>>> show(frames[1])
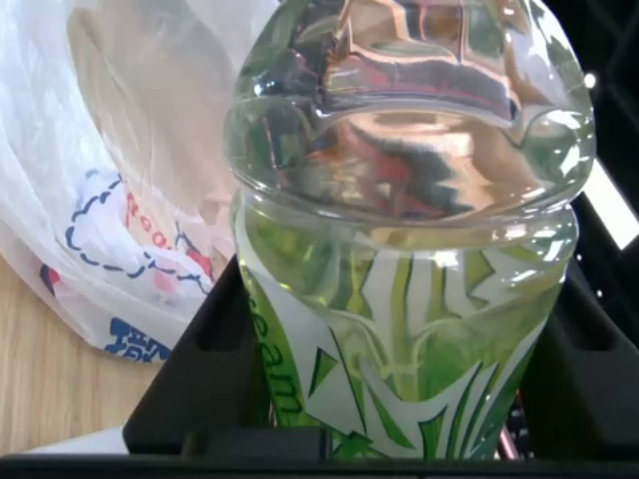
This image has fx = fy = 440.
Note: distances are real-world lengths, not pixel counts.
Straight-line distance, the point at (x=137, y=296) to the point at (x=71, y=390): 5.1 cm.
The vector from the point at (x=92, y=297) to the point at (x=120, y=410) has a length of 6.8 cm.
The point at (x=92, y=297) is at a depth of 17.4 cm.
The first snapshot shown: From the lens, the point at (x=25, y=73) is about 17.7 cm away.
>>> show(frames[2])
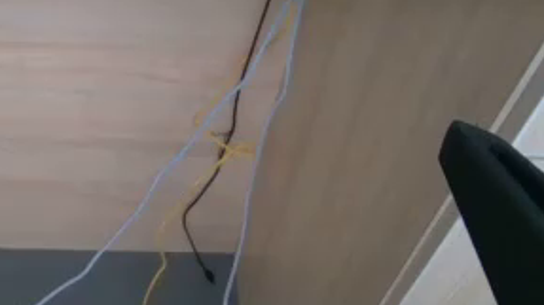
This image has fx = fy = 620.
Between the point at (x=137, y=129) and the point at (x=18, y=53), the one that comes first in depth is the point at (x=18, y=53).
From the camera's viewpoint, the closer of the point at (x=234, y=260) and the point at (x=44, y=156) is the point at (x=44, y=156).
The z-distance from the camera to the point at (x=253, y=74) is 98.4 cm.
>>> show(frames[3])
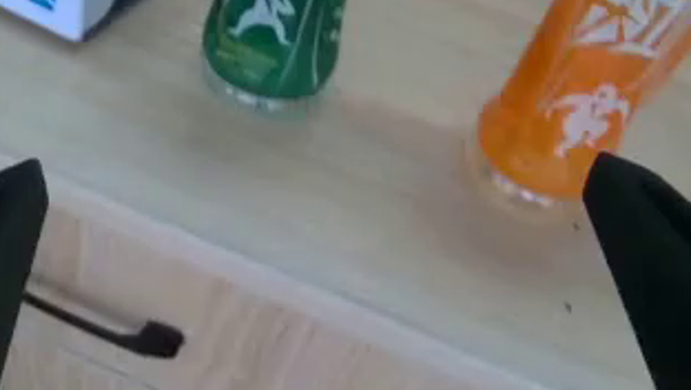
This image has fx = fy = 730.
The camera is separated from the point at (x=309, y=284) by 31.9 cm.
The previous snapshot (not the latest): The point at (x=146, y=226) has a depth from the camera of 122.7 cm.
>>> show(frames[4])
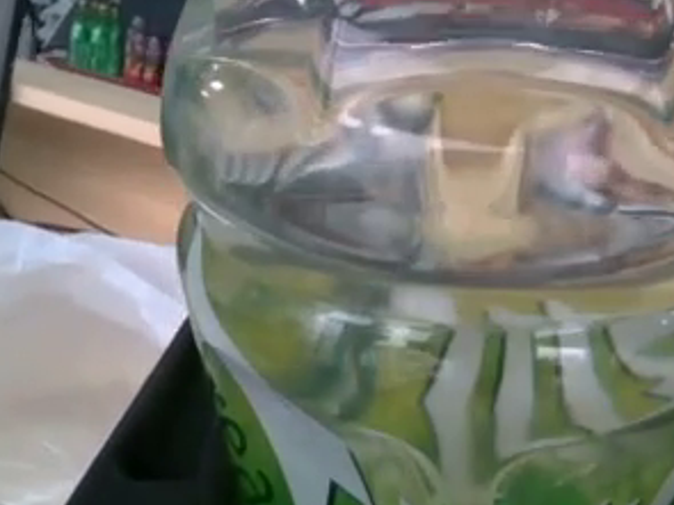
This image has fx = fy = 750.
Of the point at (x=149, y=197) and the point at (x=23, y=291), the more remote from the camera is the point at (x=149, y=197).
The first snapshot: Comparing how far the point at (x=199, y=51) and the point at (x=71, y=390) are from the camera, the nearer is the point at (x=71, y=390).
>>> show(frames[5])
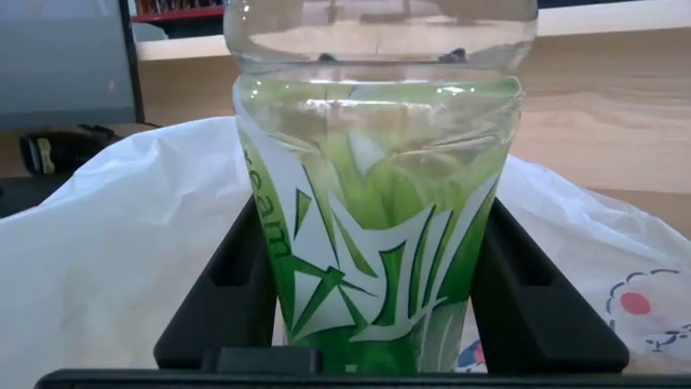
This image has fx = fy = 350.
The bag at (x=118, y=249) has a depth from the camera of 11.4 cm.
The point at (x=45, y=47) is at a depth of 32.7 cm.
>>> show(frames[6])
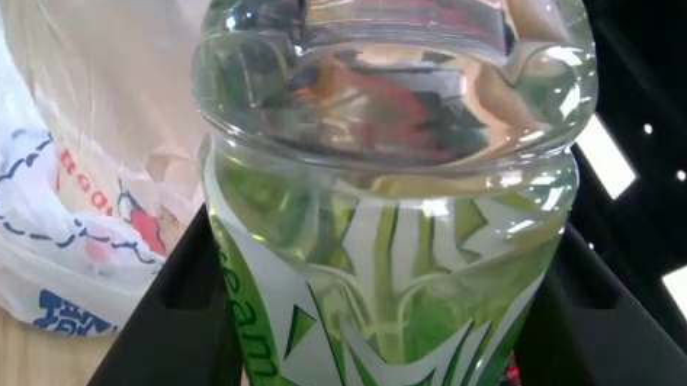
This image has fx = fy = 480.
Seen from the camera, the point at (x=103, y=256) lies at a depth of 18.5 cm.
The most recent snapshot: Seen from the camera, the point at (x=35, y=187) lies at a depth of 17.5 cm.
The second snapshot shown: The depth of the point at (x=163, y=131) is 105.8 cm.
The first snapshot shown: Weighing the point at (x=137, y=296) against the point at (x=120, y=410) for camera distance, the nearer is the point at (x=137, y=296).
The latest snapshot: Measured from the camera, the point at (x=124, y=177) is 33.9 cm away.
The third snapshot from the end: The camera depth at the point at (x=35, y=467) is 46.3 cm.
